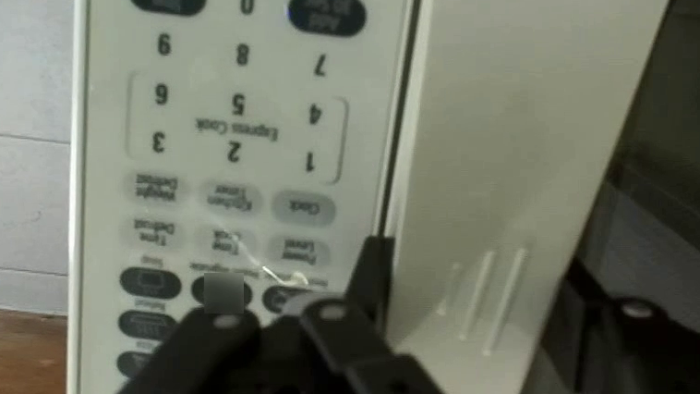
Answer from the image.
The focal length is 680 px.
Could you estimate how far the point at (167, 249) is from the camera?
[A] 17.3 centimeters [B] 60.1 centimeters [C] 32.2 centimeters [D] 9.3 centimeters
A

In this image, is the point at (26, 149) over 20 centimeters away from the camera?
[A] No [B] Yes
B

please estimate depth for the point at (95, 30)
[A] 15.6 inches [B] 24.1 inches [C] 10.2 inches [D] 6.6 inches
D

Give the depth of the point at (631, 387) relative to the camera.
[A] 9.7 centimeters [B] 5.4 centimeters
A

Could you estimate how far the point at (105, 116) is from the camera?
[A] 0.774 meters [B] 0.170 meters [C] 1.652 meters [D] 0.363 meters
B

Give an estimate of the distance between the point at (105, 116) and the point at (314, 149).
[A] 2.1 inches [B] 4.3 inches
A

